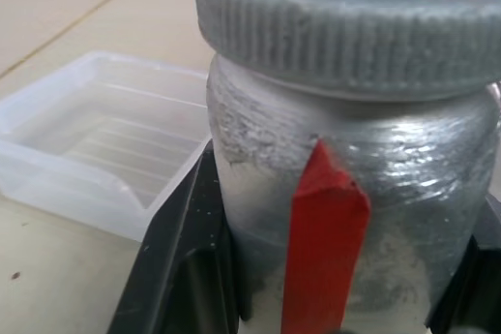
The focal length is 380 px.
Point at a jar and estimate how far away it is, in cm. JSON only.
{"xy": [334, 39], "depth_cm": 4.7}
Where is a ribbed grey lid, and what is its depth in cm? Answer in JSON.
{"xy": [323, 10], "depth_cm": 4.7}
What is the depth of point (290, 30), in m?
0.048
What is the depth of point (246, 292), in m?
0.066
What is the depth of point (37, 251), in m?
0.156
